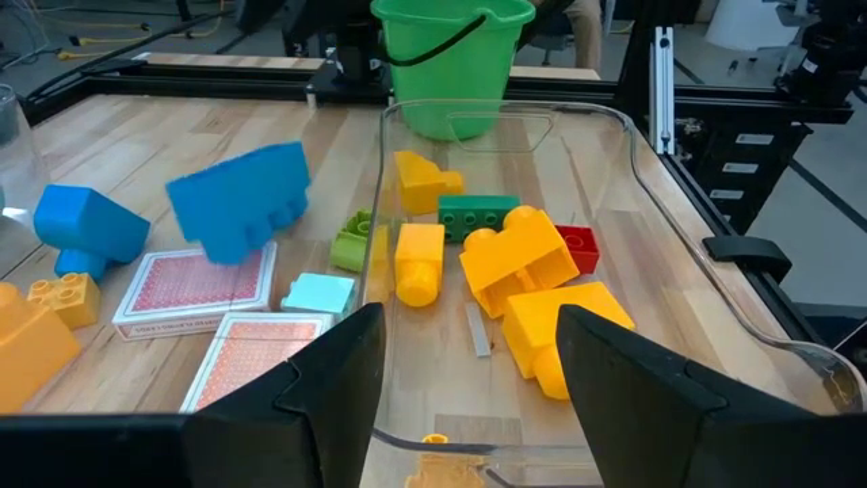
Poking the blue brick at (239, 201) so it moves away from the image's vertical centre line: right or left side?
Right
To approach the pink-backed card at (184, 290) from the side facing the green brick at (470, 212), do I come in from the right or left, in the camera view?
Right
Would the centre of the photo get closer to the blue brick at (239, 201) if the blue brick at (239, 201) were nudged slightly leftward?
No
Suppose I mirror this picture across its vertical axis. Would the yellow brick at (68, 293) then appear on the left or right?
Right
Which should a helper touch first if told to work through the objects from left to right in this photo, the yellow brick at (68, 293) or the green brick at (470, 212)?
The yellow brick
